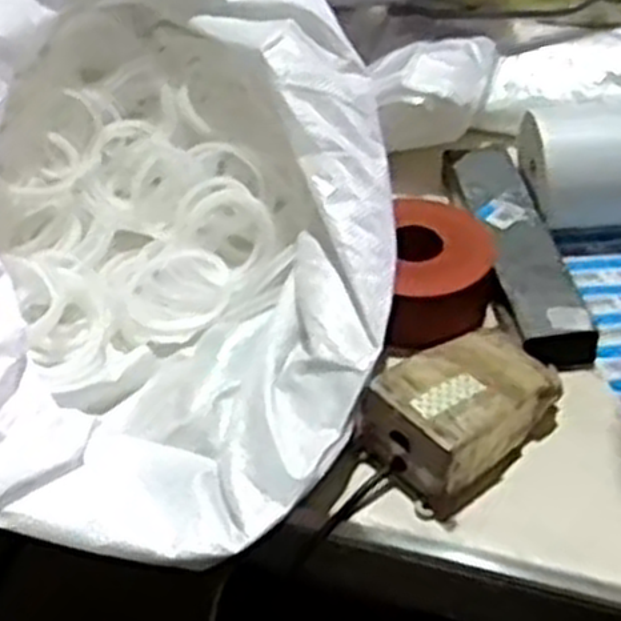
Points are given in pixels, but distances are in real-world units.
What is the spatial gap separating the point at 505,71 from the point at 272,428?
1.309 feet

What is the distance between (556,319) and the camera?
65.4 centimetres

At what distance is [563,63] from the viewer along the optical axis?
80.6 cm

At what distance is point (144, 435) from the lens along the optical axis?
607 mm

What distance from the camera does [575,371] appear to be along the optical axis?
66.3 cm

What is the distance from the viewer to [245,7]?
2.204 ft

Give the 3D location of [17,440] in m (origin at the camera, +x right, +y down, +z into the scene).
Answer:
(-0.155, 0.068, 0.547)

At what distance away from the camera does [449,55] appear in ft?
2.593

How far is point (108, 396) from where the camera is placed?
60.6 centimetres

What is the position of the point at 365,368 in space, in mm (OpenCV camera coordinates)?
(29, 30, 584)

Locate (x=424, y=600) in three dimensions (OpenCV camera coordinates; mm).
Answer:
(60, 157, 616)

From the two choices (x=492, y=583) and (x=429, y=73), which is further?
(x=429, y=73)

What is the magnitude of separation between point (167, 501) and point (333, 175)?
0.702 ft

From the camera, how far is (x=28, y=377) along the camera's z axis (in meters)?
0.565

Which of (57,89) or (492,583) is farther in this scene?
(57,89)

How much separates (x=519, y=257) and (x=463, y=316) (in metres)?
0.053

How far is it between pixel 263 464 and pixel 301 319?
3.74 inches

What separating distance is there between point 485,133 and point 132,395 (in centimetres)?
37.3

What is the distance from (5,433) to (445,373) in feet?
0.800

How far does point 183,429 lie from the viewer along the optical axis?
0.595 m
